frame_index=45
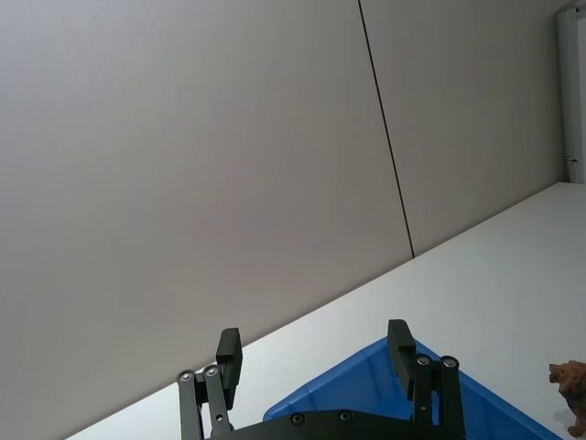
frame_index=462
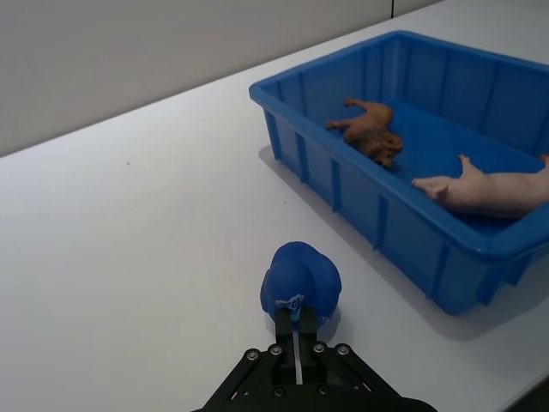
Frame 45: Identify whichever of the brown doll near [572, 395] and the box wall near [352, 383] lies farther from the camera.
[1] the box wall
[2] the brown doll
[1]
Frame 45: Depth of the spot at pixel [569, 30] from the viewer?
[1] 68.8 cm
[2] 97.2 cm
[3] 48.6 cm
[1]
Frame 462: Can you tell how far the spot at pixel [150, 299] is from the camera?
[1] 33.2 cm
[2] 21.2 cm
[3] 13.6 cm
[2]
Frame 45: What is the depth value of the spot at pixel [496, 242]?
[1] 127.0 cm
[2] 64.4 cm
[2]
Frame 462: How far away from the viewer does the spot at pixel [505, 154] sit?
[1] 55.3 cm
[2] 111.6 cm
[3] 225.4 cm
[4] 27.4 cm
[4]
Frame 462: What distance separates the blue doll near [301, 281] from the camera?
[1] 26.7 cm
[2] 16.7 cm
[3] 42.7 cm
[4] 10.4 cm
[2]
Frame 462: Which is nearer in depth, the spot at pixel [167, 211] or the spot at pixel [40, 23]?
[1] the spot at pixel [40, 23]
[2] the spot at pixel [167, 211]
[2]
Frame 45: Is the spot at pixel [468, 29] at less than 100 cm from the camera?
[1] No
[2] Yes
[2]
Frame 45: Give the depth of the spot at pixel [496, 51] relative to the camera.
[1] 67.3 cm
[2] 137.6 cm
[1]
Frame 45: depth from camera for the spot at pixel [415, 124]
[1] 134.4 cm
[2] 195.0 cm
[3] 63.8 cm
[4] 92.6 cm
[3]
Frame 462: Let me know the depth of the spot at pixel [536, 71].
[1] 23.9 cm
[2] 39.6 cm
[1]
